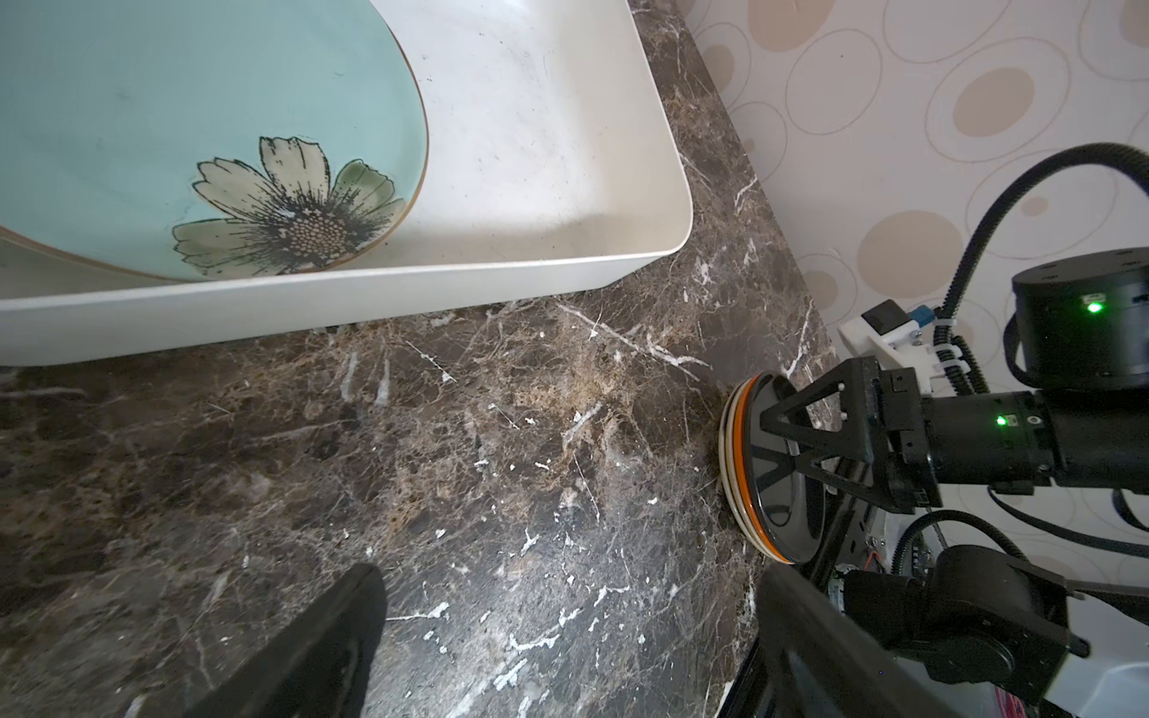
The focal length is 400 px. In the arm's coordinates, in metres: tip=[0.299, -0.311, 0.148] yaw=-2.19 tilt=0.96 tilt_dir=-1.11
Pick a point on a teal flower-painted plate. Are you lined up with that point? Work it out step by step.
Teal flower-painted plate: at (213, 133)
Spot straight below the gripper: (411, 550)
Gap right in the image ≈ -0.113 m
Gap up in the image ≈ 0.172 m
Image right, in the arm's axes = (cos(yaw), sin(yaw)) = (cos(-2.19), sin(-2.19)) = (-0.580, -0.814)
Image up, in the arm's axes = (-sin(yaw), cos(yaw)) = (0.814, -0.580)
Move = gap right × image right + gap up × image up = -0.113 × (-0.580, -0.814) + 0.172 × (0.814, -0.580) = (0.206, -0.008) m
Target = tip + move = (0.299, -0.311) + (0.206, -0.008) = (0.505, -0.319) m
Length of the move = √(0.206² + (-0.008)²) = 0.206 m
Lined up (within 0.02 m)? 0.206 ≥ 0.02, so no
